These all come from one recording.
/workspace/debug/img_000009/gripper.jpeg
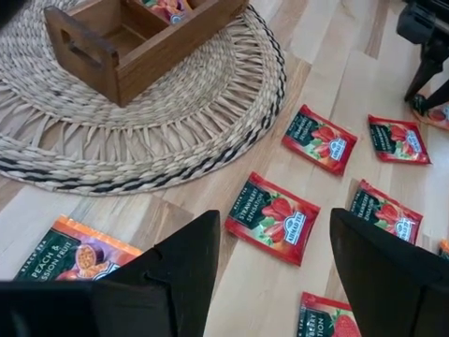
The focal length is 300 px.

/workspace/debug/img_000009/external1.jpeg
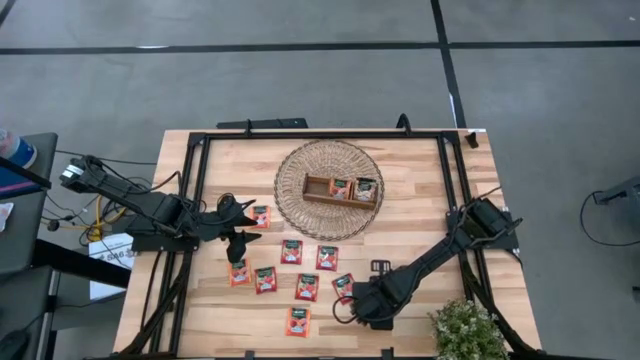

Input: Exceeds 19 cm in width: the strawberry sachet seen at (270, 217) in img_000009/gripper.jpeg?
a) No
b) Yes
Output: a)
